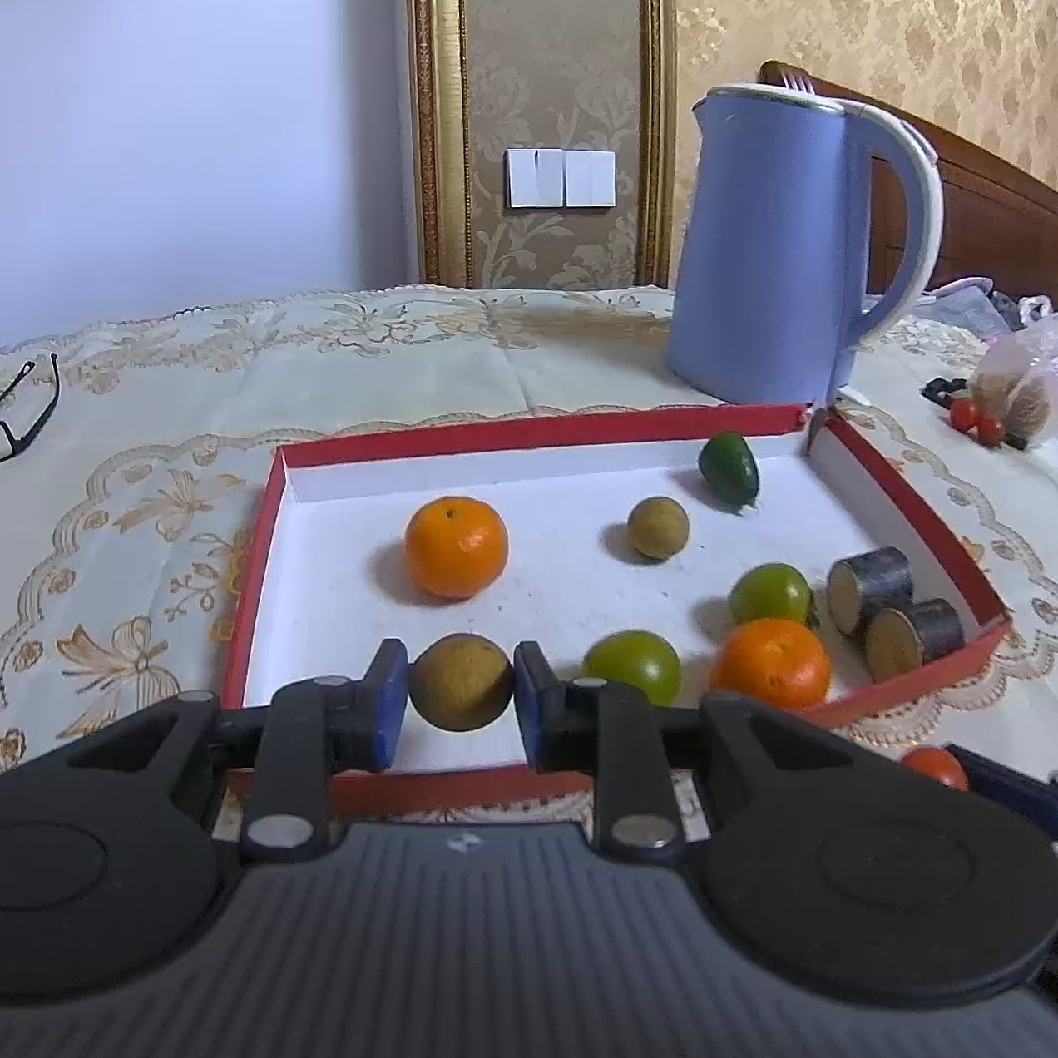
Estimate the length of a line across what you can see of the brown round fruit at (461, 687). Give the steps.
True size: about 2.3 cm
Endpoints: (461, 633), (461, 732)
Apparent size = 732 - 633 = 99 px
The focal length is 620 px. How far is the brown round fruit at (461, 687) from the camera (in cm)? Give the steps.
Depth = focal length * true size / apparent size = 620 * 2.3 / 99 = 14.4 cm
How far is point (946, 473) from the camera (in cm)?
33.9
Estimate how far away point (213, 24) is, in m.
0.646
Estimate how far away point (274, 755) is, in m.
0.076
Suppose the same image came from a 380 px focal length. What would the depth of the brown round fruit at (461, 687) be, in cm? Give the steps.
Depth = focal length * true size / apparent size = 380 * 2.3 / 99 = 8.8 cm
